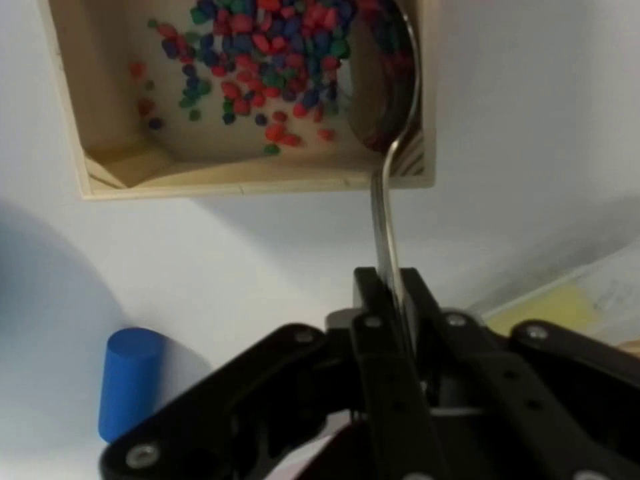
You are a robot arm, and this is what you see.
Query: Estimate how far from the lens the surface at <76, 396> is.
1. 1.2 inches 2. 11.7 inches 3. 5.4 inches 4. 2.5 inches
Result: 2
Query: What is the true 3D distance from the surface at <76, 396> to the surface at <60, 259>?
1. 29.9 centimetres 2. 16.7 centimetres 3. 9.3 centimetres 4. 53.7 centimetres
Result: 3
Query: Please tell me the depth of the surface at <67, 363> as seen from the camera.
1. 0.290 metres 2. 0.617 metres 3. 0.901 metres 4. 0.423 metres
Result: 1
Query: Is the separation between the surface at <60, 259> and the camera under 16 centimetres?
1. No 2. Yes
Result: 1
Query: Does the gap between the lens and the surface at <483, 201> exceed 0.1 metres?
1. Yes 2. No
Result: 1
